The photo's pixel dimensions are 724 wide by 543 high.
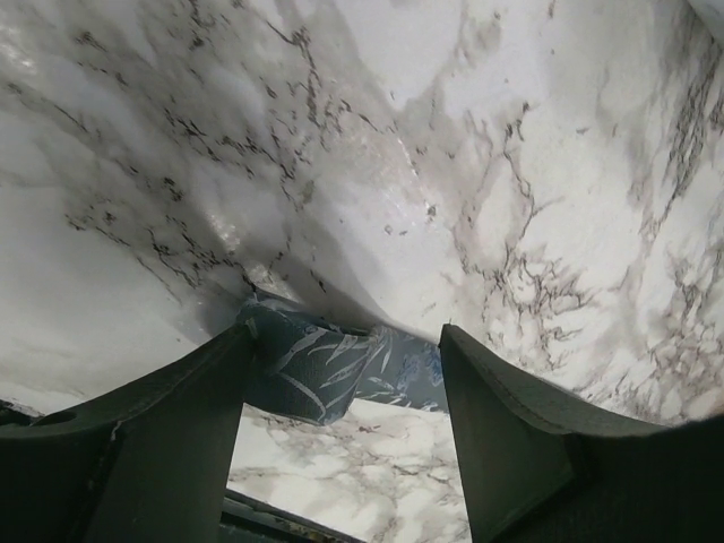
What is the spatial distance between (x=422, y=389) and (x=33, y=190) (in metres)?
0.199

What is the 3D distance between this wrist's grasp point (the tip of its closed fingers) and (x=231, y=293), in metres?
0.050

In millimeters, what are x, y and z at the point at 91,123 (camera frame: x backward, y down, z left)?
(-120, -42, 75)

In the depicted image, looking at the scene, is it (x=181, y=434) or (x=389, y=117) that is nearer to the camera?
(x=181, y=434)

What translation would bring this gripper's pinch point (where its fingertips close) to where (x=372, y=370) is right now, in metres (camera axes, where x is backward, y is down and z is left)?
(-0.069, 0.027, -0.010)

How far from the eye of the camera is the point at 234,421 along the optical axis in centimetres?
12.6

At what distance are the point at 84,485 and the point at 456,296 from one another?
0.594 feet

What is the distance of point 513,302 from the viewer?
0.241 m

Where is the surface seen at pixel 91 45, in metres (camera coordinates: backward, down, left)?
(-0.111, -0.058, 0.069)

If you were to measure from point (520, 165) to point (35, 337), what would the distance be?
194 mm

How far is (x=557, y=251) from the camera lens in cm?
23.0

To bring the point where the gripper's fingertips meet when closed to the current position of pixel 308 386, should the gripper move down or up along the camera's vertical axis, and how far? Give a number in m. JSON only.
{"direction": "down", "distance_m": 0.022}

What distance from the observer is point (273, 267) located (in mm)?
169

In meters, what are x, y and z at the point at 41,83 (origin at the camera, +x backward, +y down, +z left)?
(-0.111, -0.049, 0.082)

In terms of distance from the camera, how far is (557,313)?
0.264 metres

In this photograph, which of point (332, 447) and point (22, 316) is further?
point (332, 447)

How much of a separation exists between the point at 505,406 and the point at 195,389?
6.6 centimetres

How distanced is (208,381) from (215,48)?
3.54 inches

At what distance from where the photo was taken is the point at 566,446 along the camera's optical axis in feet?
0.185

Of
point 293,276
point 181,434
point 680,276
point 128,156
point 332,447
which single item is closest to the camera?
point 181,434

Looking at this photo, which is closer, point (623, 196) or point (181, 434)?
point (181, 434)

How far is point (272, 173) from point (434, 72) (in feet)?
0.213

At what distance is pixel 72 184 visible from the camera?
12.7 centimetres

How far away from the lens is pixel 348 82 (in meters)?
0.140

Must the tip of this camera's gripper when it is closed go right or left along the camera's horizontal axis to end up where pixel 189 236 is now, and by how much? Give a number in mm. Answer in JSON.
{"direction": "left", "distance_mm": 53}

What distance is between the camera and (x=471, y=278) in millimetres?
216

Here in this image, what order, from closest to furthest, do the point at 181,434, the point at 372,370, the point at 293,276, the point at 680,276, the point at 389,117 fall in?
the point at 181,434 → the point at 389,117 → the point at 293,276 → the point at 372,370 → the point at 680,276
